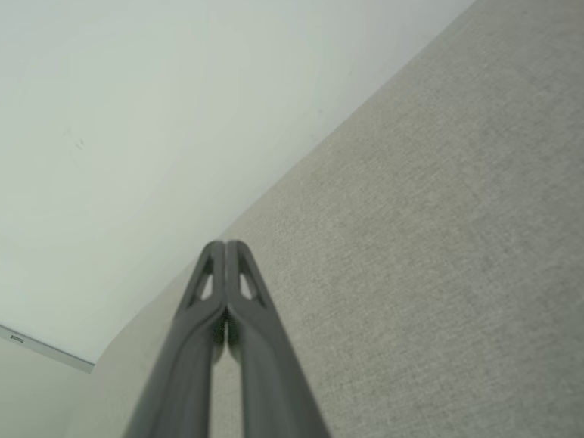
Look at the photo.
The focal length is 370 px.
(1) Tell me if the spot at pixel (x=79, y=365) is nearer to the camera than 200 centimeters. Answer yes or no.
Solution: Yes.
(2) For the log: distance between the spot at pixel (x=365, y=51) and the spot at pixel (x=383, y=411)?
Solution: Straight line: 499 millimeters.
